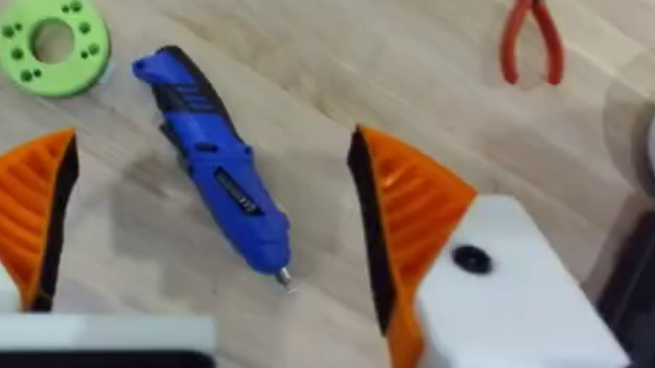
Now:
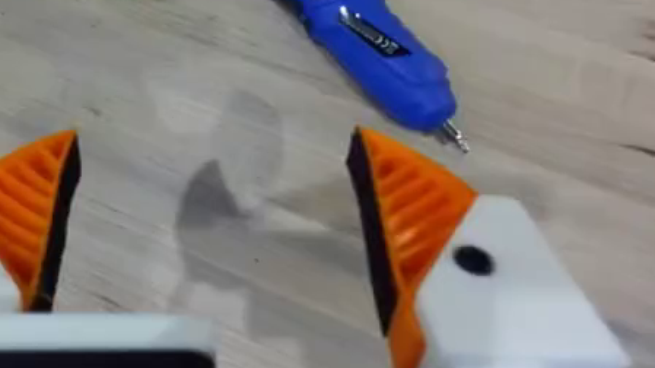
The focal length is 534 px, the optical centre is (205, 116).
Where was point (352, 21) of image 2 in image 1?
[225, 179]
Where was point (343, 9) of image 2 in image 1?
[220, 168]
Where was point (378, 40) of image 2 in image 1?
[242, 199]
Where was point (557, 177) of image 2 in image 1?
[351, 314]
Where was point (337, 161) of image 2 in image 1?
[193, 279]
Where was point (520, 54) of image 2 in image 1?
[344, 215]
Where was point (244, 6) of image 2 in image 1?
[140, 133]
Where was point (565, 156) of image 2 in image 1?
[359, 299]
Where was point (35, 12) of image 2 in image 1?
out of view
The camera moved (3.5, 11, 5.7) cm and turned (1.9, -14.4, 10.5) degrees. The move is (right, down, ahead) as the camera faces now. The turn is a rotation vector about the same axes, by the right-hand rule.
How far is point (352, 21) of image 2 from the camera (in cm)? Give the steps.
Match in image 1: (225, 179)
Lens distortion: small
With the camera's turn undone = (225, 179) rotated by (-1.9, 14.4, -10.5) degrees = (377, 183)
Parallax in y = 183 − 21 = 162 px
Pixels from centre = 183 − 116 = 67 px
Depth = (focal length × move down − pixels from centre × move ahead) ÷ parallax = (534 × 11 − 67 × 5.7) ÷ 162 = (5874 − 381.9) ÷ 162 = 5492.1 ÷ 162 = 33.9 cm
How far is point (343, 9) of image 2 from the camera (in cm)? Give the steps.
Match in image 1: (220, 168)
Lens distortion: small
With the camera's turn undone = (220, 168) rotated by (-1.9, 14.4, -10.5) degrees = (369, 172)
Parallax in y = 172 − 9 = 163 px
Pixels from centre = 172 − 116 = 56 px
Depth = (focal length × move down − pixels from centre × move ahead) ÷ parallax = (534 × 11 − 56 × 5.7) ÷ 163 = (5874 − 319.2) ÷ 163 = 5554.8 ÷ 163 = 34.1 cm
